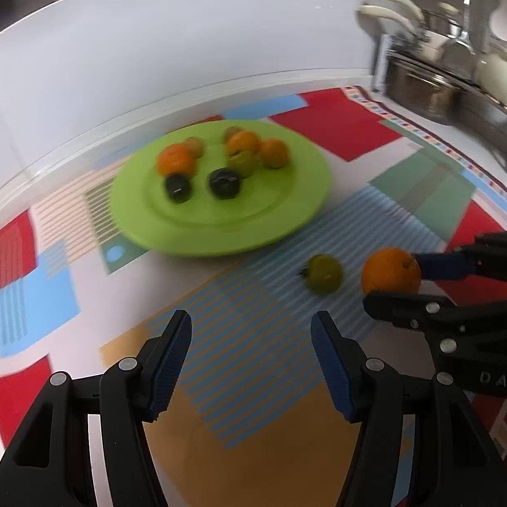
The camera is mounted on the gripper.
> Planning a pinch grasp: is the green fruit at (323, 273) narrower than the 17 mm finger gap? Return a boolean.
False
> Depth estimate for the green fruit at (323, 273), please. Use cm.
It's roughly 15.9 cm from the lens.
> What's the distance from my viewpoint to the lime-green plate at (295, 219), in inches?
The depth is 7.5 in.
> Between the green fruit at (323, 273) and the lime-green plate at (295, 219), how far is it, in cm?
They're about 5.2 cm apart.
